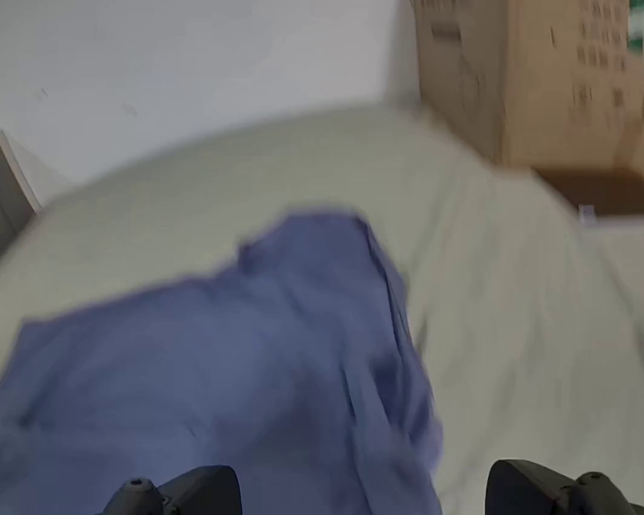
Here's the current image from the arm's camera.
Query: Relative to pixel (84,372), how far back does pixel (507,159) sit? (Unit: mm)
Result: 189
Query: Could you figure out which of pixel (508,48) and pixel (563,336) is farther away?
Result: pixel (508,48)
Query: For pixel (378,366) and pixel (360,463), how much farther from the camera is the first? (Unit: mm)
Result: 63
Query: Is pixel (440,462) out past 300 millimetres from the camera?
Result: nope
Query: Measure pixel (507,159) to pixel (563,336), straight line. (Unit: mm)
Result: 361
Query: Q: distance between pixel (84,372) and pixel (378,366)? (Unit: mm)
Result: 332
